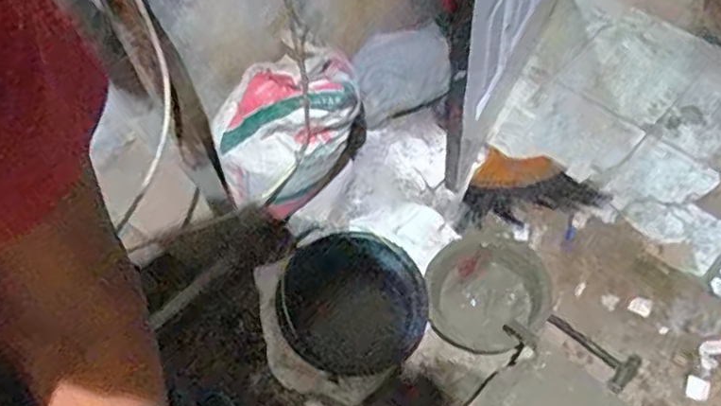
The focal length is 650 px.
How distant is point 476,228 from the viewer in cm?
158.4

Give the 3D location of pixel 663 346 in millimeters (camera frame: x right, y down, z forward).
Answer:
(657, 311, 1387)

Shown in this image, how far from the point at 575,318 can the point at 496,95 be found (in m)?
0.60

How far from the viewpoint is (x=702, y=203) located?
5.309 feet

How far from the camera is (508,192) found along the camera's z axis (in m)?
1.65

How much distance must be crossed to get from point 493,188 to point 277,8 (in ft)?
2.28

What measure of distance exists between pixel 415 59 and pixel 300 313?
73.4 cm

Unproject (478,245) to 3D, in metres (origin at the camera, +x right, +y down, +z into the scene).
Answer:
(0.269, 0.097, 1.470)

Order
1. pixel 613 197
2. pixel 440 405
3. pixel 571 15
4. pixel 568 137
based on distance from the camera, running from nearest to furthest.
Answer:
pixel 440 405 < pixel 613 197 < pixel 568 137 < pixel 571 15

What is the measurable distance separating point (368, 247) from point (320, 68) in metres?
0.41

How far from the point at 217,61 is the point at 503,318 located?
82.9 cm

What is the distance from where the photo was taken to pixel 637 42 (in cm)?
187.5

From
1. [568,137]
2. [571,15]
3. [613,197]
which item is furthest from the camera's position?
[571,15]

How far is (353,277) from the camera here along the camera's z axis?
1.47 m

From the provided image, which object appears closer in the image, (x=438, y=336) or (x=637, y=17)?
(x=438, y=336)

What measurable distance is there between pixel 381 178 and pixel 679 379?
835 mm

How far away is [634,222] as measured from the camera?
157.7 centimetres

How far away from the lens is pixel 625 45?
1.88 metres

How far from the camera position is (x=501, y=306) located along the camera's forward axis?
4.559 ft

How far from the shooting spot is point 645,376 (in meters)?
1.35

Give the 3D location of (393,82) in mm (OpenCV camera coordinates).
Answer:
(88, -318, 1724)

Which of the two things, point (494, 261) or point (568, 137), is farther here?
point (568, 137)
